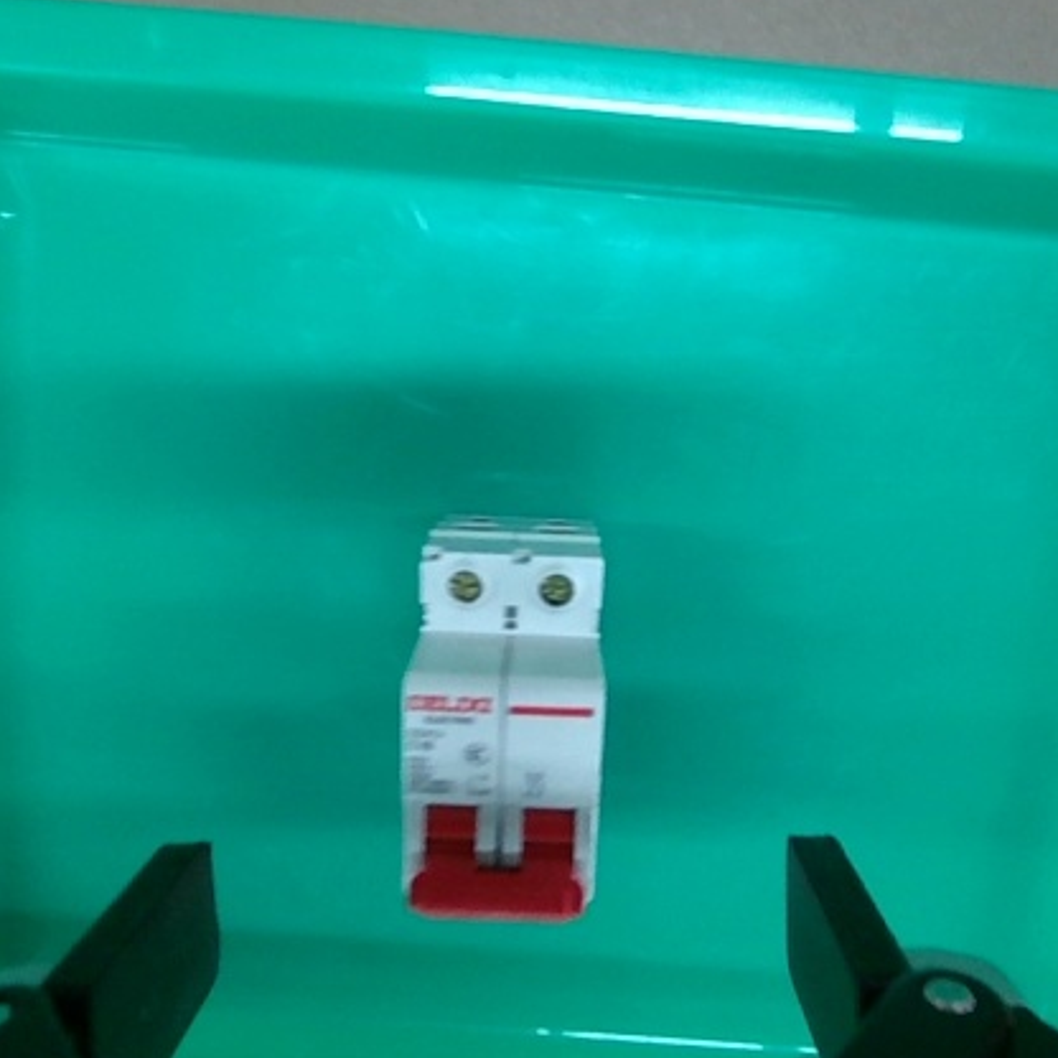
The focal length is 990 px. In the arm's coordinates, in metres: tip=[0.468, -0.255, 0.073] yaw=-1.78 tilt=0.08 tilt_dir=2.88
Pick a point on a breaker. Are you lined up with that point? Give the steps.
Breaker: pixel (504, 713)
Spot straight below the gripper: (505, 814)
Error right in the picture ≈ 0.000 m
Error up in the picture ≈ 0.017 m
Picture right, in the arm's axes = (cos(yaw), sin(yaw)) = (cos(-1.78), sin(-1.78)) = (-0.208, -0.978)
Picture up, in the arm's axes = (-sin(yaw), cos(yaw)) = (0.978, -0.208)
Move = error right × picture right + error up × picture up = 0.000 × (-0.208, -0.978) + 0.017 × (0.978, -0.208) = (0.017, -0.004) m
New position = tip + move = (0.468, -0.255) + (0.017, -0.004) = (0.485, -0.259) m
Length of the move = √(0.017² + (-0.004)²) = 0.017 m
Lined up (within 0.02 m)? 0.017 < 0.02, so yes
